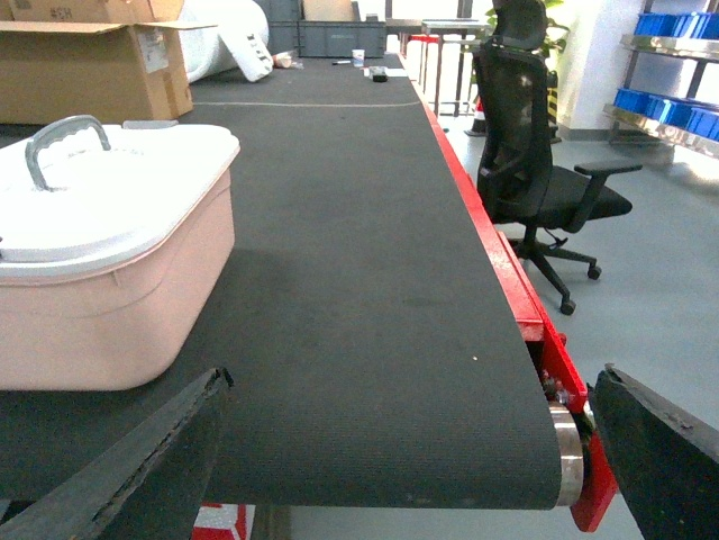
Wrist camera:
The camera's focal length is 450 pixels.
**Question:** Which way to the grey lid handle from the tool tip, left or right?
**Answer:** left

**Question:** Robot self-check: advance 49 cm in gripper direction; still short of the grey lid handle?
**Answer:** no

